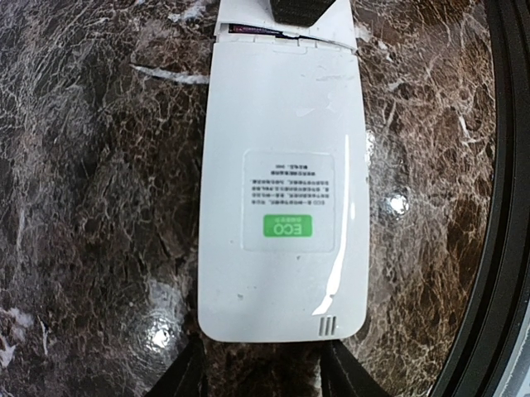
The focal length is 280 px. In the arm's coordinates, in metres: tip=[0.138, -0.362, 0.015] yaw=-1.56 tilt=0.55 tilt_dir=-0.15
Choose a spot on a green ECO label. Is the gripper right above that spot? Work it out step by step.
Green ECO label: at (288, 226)
Where the gripper would land: (263, 345)
Offset right in the image ≈ 0.006 m
Offset up in the image ≈ 0.045 m
Image right, in the arm's axes = (cos(yaw), sin(yaw)) = (cos(-1.56), sin(-1.56)) = (0.011, -1.000)
Image up, in the arm's axes = (-sin(yaw), cos(yaw)) = (1.000, 0.011)
Move = offset right × image right + offset up × image up = 0.006 × (0.011, -1.000) + 0.045 × (1.000, 0.011) = (0.045, -0.006) m
New position = tip + move = (0.138, -0.362) + (0.045, -0.006) = (0.183, -0.368) m
Length of the move = √(0.045² + (-0.006)²) = 0.045 m
Lined up (within 0.02 m)? 0.045 ≥ 0.02, so no
